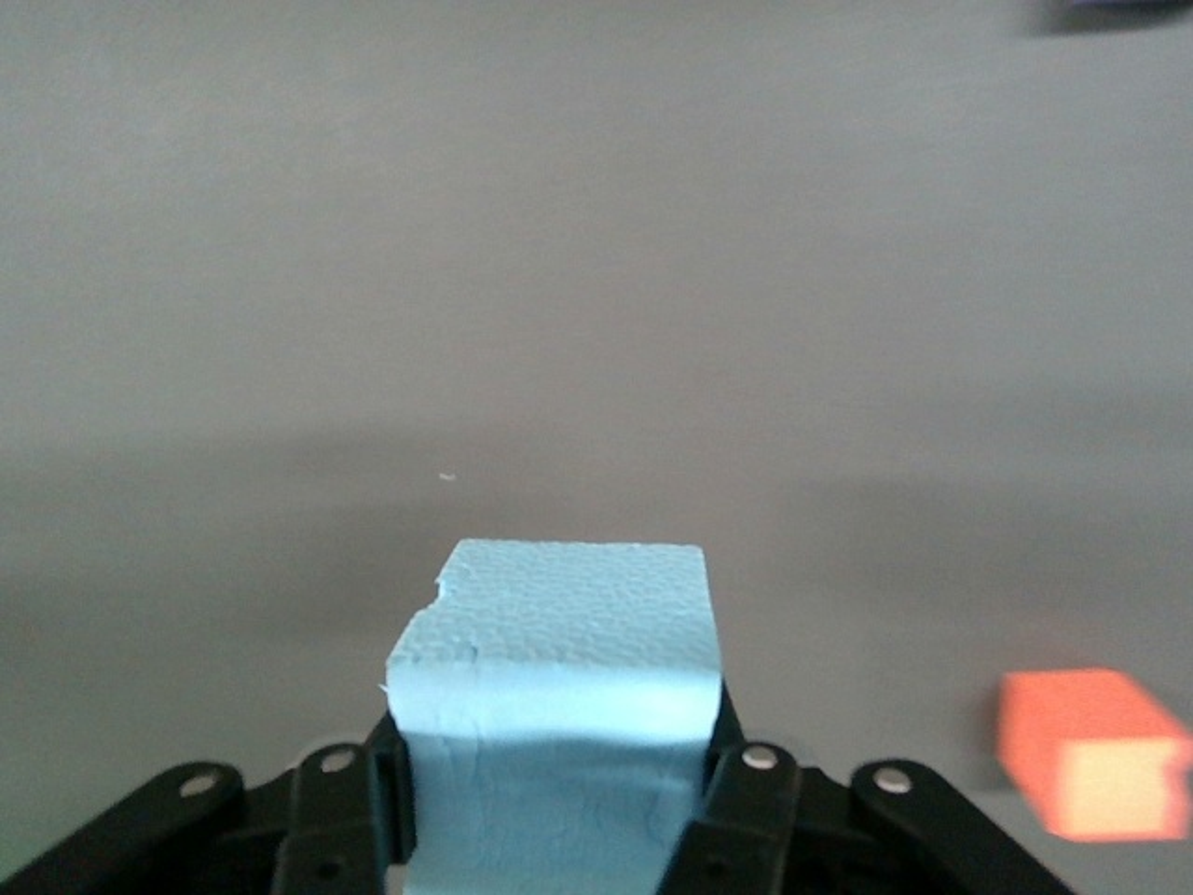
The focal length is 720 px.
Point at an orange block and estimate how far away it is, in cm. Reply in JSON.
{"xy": [1091, 750], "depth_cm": 37.2}
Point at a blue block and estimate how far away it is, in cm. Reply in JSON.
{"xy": [558, 720], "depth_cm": 12.0}
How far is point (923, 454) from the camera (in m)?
0.390
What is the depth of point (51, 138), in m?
0.365
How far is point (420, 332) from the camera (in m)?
0.384
